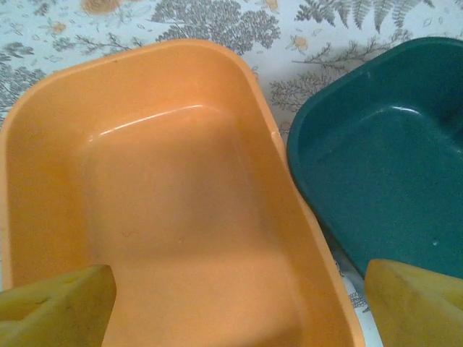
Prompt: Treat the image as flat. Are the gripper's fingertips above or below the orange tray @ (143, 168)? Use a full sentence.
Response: The gripper's fingertips appear below the orange tray @ (143, 168) in the image.

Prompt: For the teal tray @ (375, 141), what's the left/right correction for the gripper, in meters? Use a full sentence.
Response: The left/right gap between the gripper fingers and the teal tray @ (375, 141) measures 0.114 m right.

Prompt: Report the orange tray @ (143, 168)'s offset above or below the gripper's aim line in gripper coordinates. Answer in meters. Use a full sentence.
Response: For the arm to point straight at the orange tray @ (143, 168), its up/down shift in the tool frame is 0.023 m down.

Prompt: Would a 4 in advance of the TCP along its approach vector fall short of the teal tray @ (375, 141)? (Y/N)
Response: Y

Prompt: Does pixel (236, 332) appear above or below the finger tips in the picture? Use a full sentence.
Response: In the picture, pixel (236, 332) is below the finger tips.

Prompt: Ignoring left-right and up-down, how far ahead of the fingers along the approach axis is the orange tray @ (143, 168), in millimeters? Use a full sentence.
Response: The gripper's remaining advance to be level with the orange tray @ (143, 168) is 136 mm.

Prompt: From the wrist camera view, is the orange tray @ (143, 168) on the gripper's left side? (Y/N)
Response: Y

